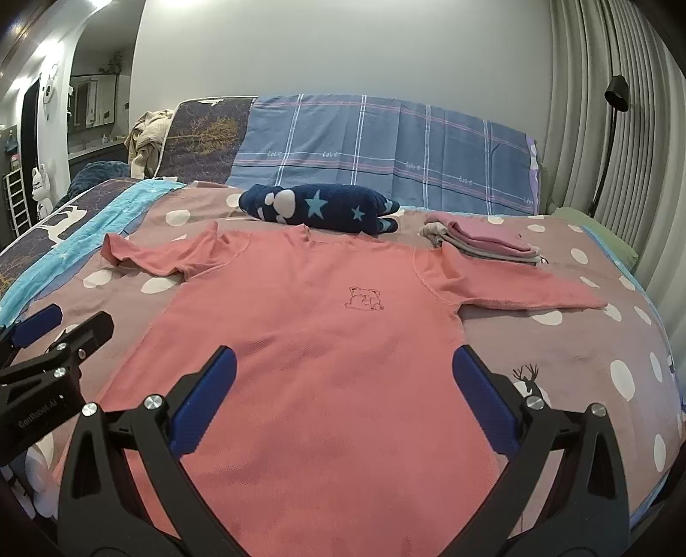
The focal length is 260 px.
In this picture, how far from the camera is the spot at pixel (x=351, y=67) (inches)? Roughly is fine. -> 41 inches.
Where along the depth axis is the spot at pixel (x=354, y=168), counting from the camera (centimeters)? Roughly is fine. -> 104 centimeters.
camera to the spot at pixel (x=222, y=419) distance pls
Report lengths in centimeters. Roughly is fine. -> 18 centimeters.
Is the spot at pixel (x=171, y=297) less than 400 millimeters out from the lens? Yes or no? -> Yes.
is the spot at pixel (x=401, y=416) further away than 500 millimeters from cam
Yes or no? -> No.
